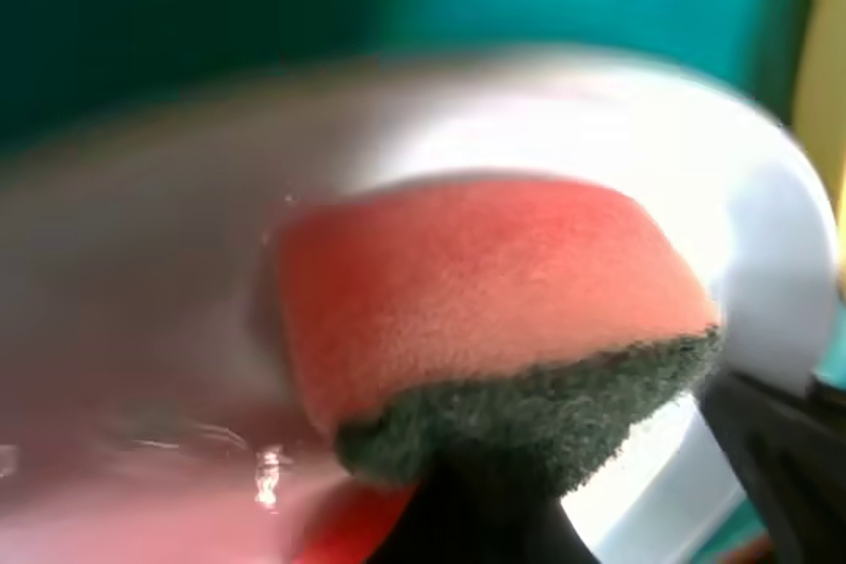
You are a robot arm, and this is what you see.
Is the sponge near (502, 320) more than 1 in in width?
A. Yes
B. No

A

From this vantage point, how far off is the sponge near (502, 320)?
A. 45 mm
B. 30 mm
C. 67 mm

C

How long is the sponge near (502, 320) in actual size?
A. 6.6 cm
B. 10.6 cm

A

